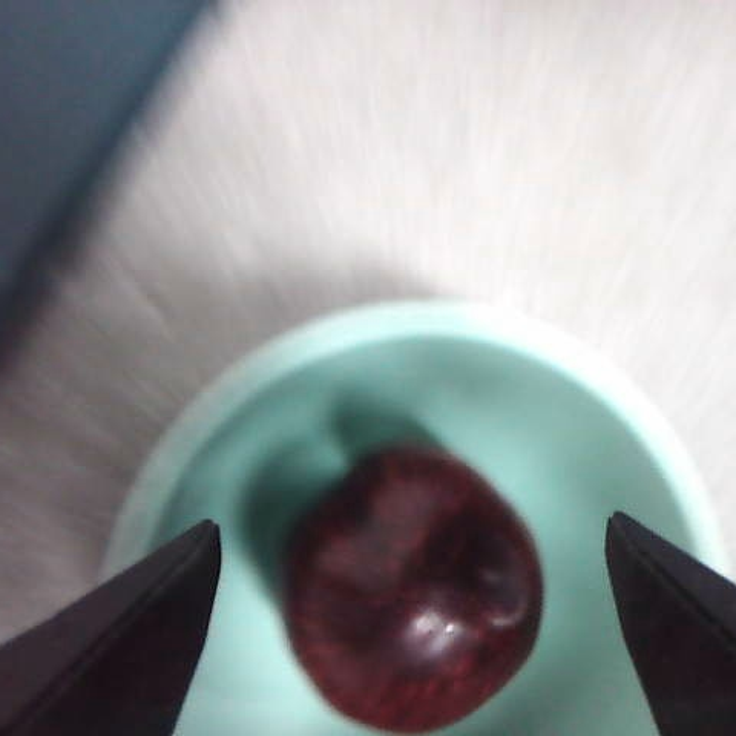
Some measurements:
**Question:** How far ahead of your fingertips is the bowl seen at x=253, y=445, counting only the way the gripper faces?
**Answer:** Approximately 2.1 in.

**Question:** So is the bowl seen at x=253, y=445 left of the fingers, or right of them?
**Answer:** Left.

